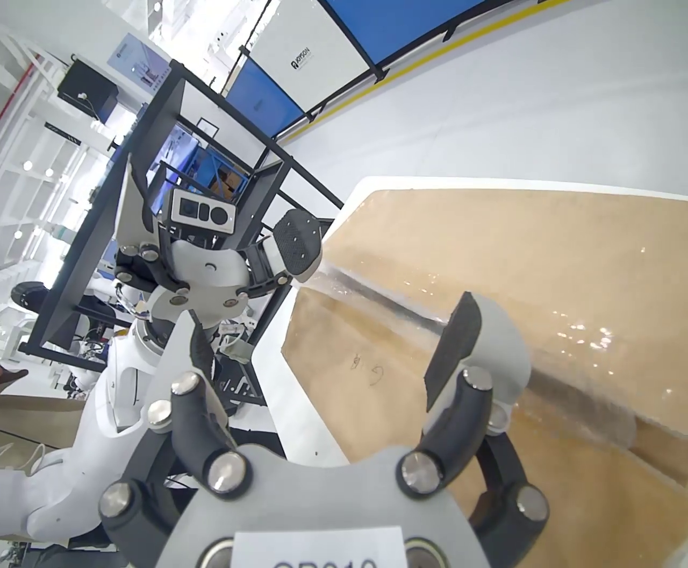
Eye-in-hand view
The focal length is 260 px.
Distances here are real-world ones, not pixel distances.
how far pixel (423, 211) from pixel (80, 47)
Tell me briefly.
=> Approximately 4452mm.
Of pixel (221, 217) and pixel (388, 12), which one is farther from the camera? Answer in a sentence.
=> I'd go with pixel (388, 12).
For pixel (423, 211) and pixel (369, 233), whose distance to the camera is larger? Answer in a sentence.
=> The more distant is pixel (369, 233).
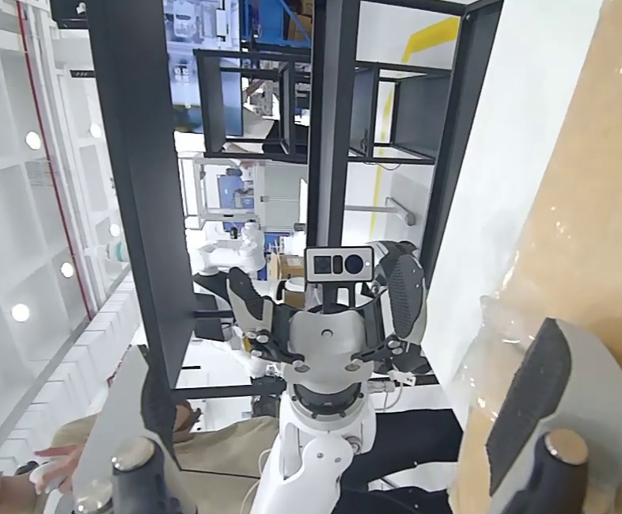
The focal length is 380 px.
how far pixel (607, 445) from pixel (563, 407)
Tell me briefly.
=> Approximately 11mm.
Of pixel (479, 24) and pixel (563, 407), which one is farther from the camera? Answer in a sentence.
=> I'd go with pixel (479, 24).
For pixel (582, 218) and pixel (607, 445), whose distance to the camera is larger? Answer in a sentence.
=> The more distant is pixel (582, 218).
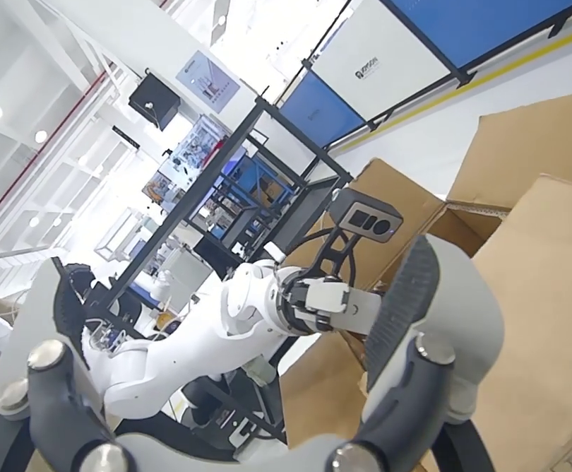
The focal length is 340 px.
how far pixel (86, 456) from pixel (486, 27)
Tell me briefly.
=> Approximately 2899mm.
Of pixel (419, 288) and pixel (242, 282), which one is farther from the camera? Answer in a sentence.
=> I'd go with pixel (242, 282).
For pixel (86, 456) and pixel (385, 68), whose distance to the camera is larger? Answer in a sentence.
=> The more distant is pixel (385, 68).
